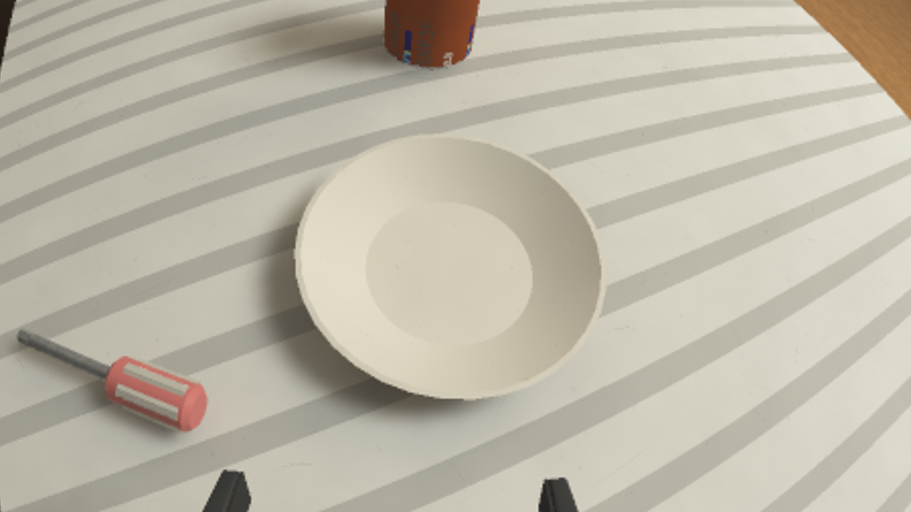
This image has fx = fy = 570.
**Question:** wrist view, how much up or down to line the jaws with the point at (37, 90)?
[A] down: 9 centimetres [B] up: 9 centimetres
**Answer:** [B] up: 9 centimetres

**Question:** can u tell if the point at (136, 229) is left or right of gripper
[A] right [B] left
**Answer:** [B] left

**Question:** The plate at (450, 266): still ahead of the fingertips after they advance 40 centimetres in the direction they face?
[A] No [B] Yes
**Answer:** [A] No

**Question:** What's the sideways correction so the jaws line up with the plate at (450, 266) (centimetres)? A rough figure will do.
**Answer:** Right: 2 centimetres

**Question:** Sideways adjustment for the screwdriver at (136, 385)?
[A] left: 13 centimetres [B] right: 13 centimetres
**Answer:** [A] left: 13 centimetres

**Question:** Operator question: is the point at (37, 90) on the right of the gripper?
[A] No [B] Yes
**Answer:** [A] No

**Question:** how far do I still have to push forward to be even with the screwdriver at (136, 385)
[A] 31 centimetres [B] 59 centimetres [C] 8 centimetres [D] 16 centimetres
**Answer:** [C] 8 centimetres

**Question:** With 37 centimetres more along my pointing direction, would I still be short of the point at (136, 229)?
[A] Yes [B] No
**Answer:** [B] No

